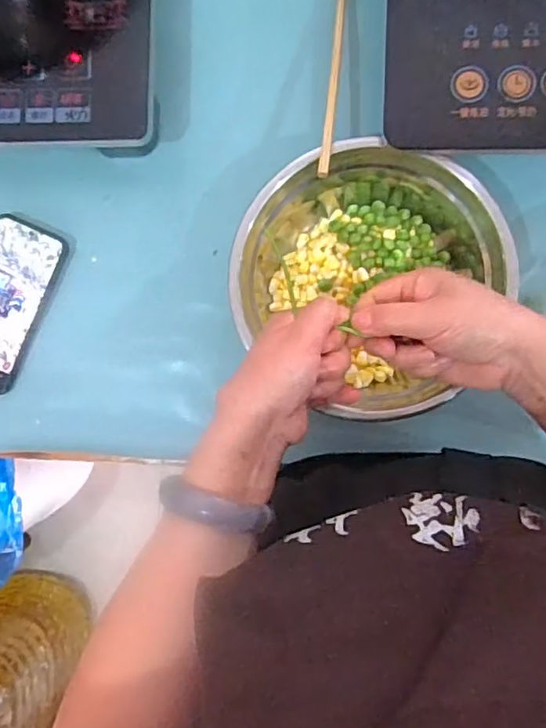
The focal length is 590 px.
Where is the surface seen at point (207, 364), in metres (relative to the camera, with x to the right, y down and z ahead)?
(-0.059, 0.000, 0.532)

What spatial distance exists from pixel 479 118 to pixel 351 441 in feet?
0.90

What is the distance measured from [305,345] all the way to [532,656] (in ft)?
0.69

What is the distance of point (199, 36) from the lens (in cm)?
53.0

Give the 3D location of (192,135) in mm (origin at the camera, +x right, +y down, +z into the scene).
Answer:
(-74, -209, 531)

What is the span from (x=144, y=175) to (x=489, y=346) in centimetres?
34.3

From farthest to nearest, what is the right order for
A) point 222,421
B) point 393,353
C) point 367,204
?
point 367,204 > point 393,353 > point 222,421

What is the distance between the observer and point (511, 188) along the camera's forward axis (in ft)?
1.68

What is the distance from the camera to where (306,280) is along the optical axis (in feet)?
1.66

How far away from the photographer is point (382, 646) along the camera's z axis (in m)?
0.21

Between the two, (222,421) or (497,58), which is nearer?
(222,421)

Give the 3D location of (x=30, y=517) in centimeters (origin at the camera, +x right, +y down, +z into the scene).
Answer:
(-46.7, 29.5, 113.7)

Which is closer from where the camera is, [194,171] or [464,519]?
[464,519]

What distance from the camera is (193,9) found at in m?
0.53

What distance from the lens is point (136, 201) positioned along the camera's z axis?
21.12 inches

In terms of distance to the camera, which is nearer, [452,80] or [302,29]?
[452,80]

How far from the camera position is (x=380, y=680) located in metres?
0.20

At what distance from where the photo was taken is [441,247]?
1.664 feet

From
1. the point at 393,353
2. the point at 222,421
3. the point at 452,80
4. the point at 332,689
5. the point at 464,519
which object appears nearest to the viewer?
the point at 332,689

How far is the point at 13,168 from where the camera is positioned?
0.53 meters

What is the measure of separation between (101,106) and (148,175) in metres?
0.08

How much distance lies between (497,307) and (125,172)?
34.8 centimetres

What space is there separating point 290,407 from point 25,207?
0.34 meters
